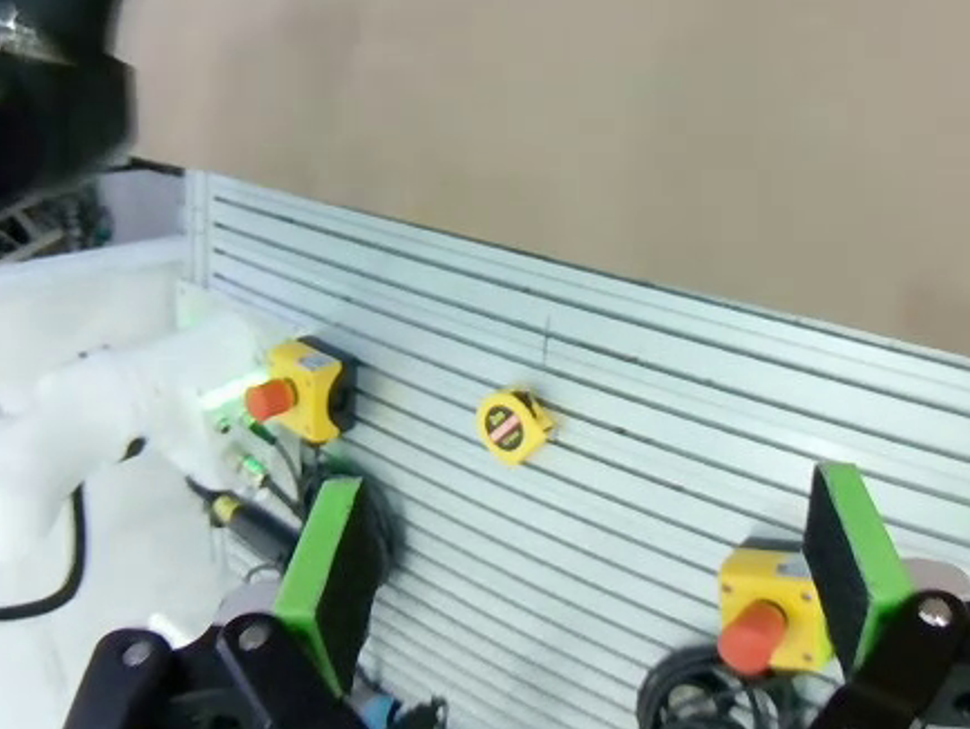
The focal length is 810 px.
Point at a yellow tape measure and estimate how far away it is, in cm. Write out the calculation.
Location: (512, 419)
Edges: (488, 396), (533, 449)
Size in the image = sqrt((533 - 488)**2 + (449 - 396)**2) = 70 px
Physical size ~ 5.6 cm
Distance from the camera = focal length * physical size / size in the image = 810 * 5.6 / 70 = 64.8 cm
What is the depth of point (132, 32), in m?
0.68
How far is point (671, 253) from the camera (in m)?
0.42
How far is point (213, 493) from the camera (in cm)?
94.6
